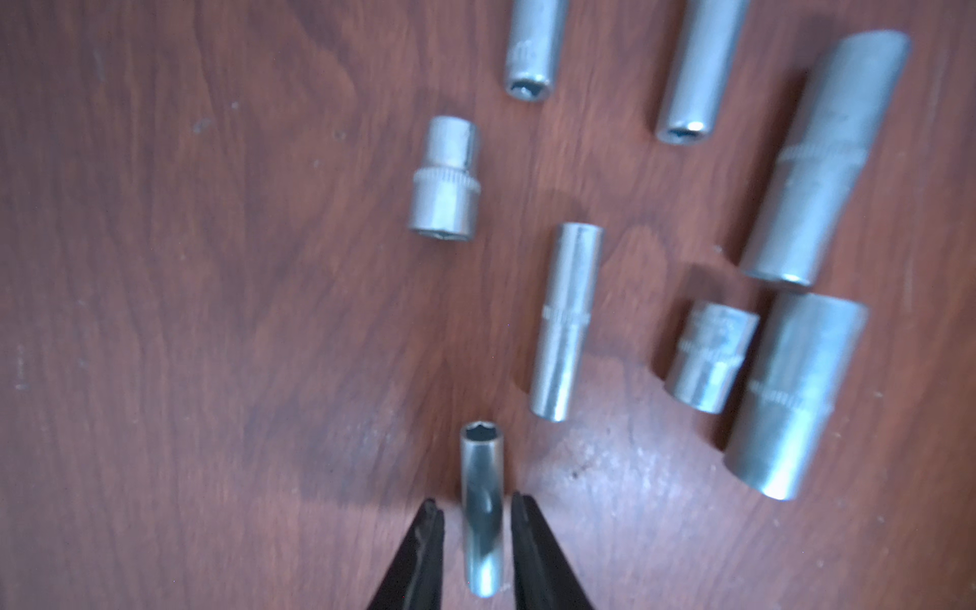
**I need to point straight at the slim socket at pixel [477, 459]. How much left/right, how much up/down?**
Left by 0.2 cm, up by 1.3 cm

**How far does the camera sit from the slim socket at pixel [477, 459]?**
9.1 cm

